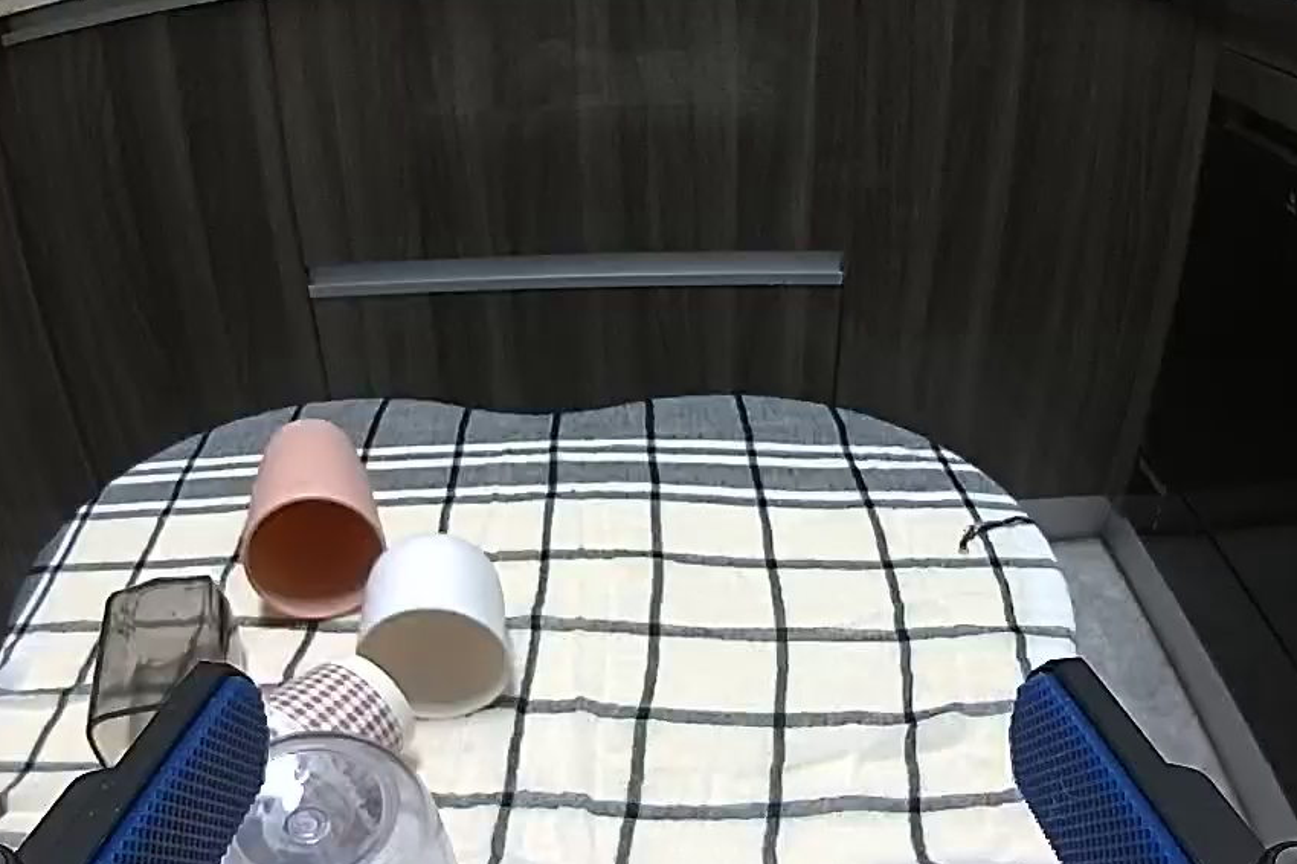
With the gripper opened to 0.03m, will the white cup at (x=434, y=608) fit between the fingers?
No.
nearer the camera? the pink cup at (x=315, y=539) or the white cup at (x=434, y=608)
The nearer one is the white cup.
